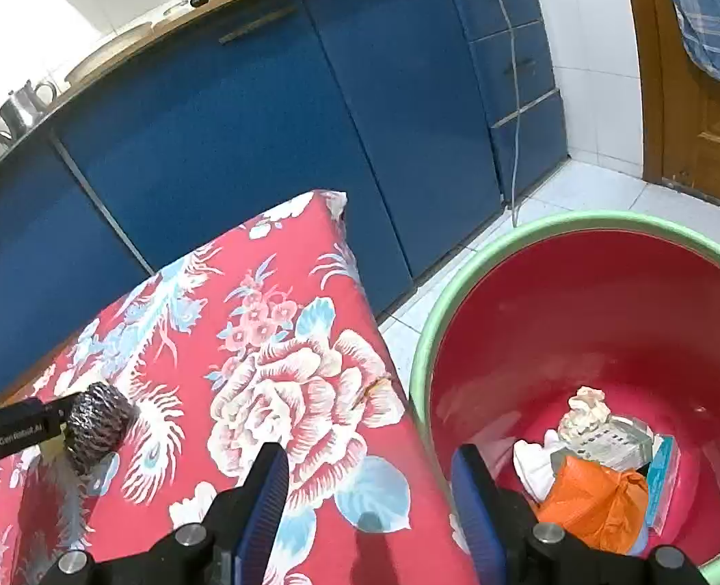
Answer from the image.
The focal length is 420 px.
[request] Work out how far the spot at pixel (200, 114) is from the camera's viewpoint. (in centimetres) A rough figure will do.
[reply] 60 cm.
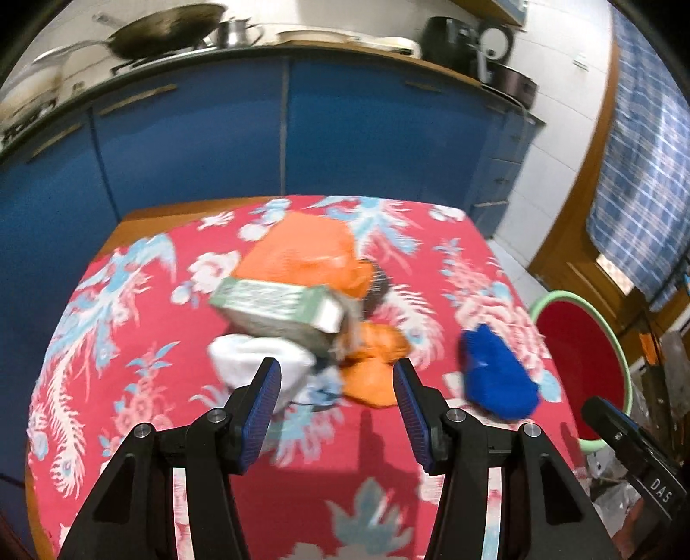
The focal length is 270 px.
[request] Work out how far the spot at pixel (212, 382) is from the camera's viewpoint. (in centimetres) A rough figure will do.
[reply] 18 cm.
